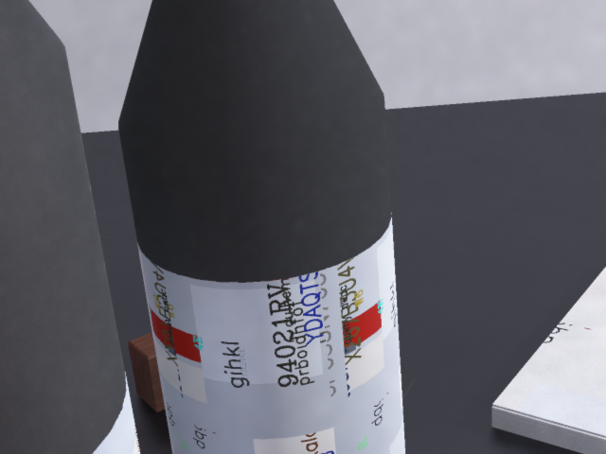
The point at (272, 310) is at a depth of 30.8 cm.
From the viewpoint, the point at (527, 426) is farther than the point at (318, 435) by approximately 14.5 cm.
Of the point at (220, 290) and the point at (130, 261), the one sitting further away is the point at (130, 261).
The point at (294, 393) lies at roughly 32.0 cm from the camera.
The point at (318, 435) lies at a distance from the point at (272, 310) of about 4.5 cm.
